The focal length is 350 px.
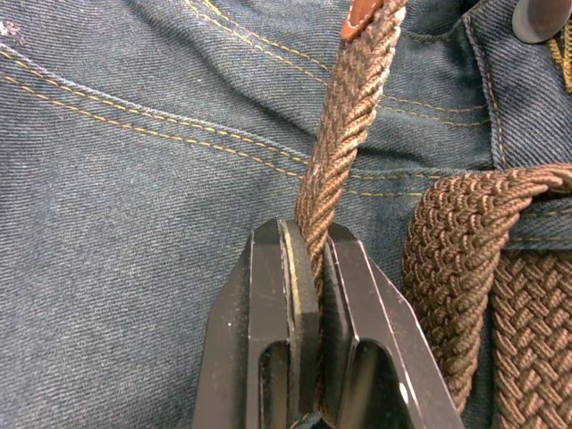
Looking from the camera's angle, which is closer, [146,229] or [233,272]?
[233,272]

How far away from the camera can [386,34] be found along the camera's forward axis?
67mm

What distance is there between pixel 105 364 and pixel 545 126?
0.138 metres

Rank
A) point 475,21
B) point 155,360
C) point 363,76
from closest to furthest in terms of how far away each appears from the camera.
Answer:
point 363,76 → point 155,360 → point 475,21

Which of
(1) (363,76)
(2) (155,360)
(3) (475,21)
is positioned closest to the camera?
(1) (363,76)

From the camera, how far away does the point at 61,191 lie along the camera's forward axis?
0.105 metres

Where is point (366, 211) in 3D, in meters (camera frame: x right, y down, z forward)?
(0.026, 0.000, 0.112)

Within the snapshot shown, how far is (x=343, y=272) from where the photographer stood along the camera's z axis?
67 millimetres

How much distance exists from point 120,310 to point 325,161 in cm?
7.0

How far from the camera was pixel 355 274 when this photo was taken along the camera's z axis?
0.219 ft

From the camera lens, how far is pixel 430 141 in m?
0.113

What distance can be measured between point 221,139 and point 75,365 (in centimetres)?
7.5

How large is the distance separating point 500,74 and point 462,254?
0.067 metres

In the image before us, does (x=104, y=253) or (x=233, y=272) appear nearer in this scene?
(x=233, y=272)

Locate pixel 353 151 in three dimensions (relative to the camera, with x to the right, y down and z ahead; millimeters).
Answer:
(14, -12, 72)

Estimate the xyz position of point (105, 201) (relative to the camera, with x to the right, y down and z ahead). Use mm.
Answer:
(-53, -3, 105)

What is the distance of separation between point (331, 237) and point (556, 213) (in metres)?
0.050

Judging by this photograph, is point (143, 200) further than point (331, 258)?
Yes

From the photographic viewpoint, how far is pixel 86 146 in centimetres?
11.0

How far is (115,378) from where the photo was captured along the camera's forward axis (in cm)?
9.2

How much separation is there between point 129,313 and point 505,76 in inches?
5.18

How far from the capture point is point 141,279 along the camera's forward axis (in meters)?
0.101

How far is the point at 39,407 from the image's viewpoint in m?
0.088
